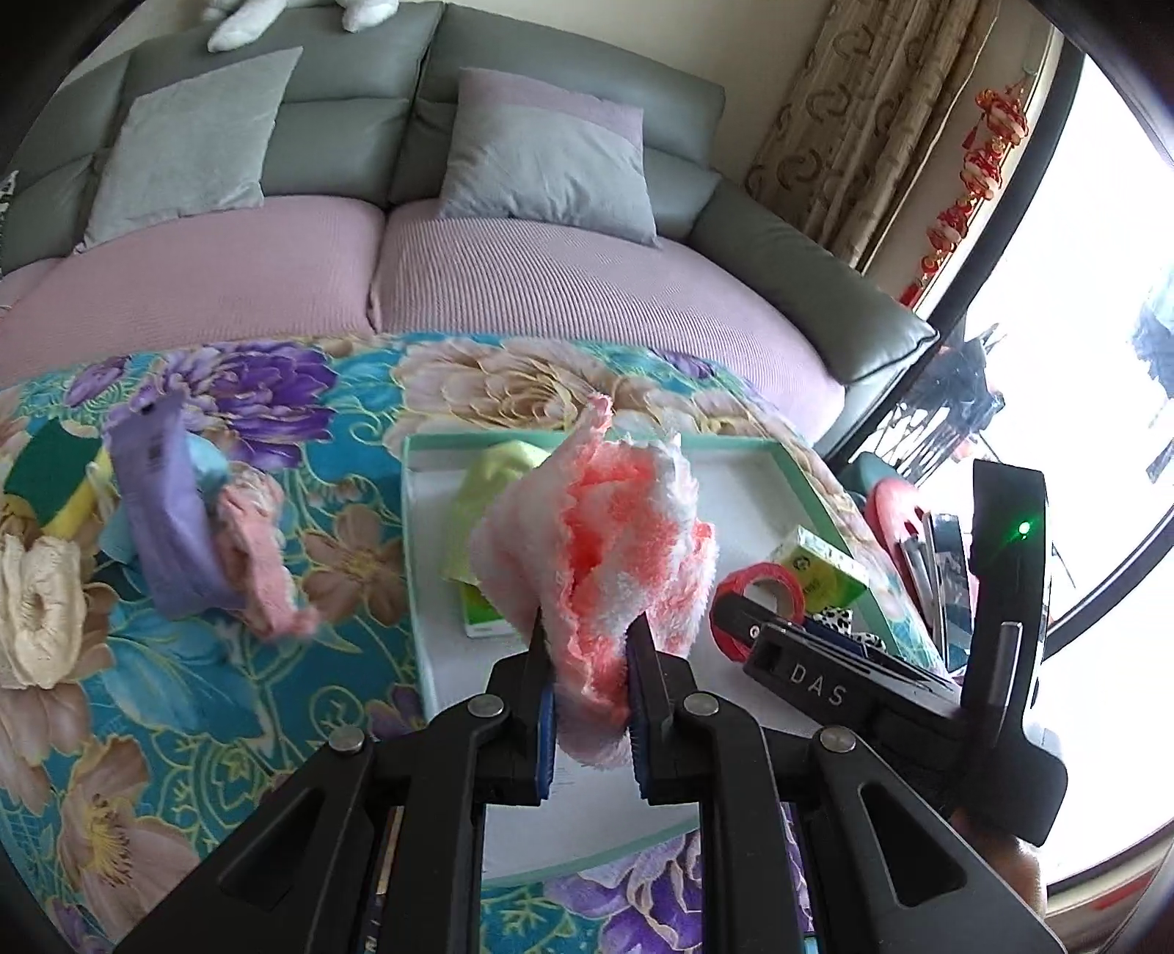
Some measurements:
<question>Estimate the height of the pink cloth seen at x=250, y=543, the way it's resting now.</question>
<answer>2.3 inches</answer>
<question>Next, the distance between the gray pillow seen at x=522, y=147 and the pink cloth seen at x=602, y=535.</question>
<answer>30.3 inches</answer>
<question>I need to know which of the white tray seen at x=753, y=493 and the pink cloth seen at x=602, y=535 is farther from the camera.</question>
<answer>the white tray</answer>
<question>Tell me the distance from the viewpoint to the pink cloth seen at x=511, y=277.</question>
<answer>18.6 inches</answer>
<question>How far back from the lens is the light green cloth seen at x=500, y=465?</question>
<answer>8.8 inches</answer>
